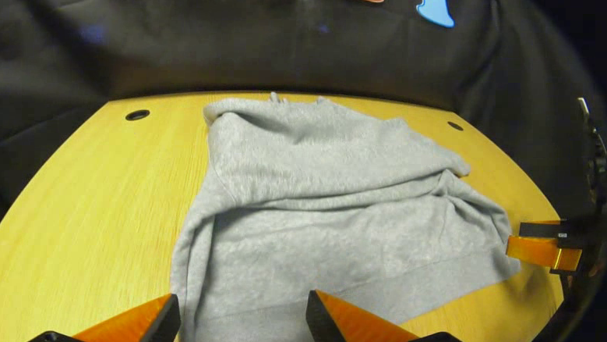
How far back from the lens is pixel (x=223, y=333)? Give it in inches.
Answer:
5.6 in, roughly.
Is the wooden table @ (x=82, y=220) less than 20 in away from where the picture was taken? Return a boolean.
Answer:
True
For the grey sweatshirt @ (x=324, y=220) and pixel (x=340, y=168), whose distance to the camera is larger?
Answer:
It would be pixel (x=340, y=168).
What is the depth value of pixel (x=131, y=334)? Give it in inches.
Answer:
It's about 2.6 in away.
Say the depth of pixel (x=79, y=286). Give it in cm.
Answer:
I'd say 13.3 cm.
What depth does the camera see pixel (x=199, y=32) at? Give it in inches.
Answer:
Looks like 16.9 in.
